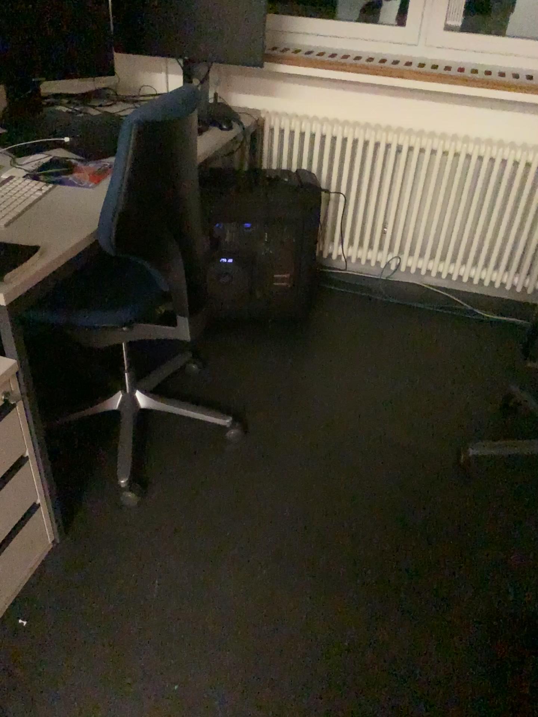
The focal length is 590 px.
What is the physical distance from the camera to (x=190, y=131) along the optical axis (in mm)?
1416

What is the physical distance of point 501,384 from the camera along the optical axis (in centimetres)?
227

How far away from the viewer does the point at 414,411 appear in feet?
6.96

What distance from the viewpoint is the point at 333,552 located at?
1.62m

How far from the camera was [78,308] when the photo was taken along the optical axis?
159 cm

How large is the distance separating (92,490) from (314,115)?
181 cm

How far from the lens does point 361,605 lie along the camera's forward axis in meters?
1.49

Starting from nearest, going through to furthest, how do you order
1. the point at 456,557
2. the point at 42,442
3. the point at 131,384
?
the point at 42,442 → the point at 456,557 → the point at 131,384

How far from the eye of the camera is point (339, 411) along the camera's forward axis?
2.10 metres

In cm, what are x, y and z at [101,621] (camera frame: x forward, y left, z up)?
(141, 40, -64)

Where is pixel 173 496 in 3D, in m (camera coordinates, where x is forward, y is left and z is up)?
(1.75, 0.28, -0.43)

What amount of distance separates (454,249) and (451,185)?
30 centimetres

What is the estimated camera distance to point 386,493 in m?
1.80

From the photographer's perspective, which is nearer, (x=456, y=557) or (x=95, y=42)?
(x=456, y=557)

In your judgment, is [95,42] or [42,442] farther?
[95,42]

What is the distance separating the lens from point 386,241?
275 cm

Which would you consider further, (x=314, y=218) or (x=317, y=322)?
(x=317, y=322)

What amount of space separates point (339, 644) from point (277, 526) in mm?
367

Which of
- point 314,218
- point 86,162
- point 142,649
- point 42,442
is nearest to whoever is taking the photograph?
point 142,649

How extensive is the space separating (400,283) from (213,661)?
198cm

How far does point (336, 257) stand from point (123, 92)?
1.18 meters

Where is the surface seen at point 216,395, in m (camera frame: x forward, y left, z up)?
(2.13, 0.19, -0.16)

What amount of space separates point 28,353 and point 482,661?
166 centimetres
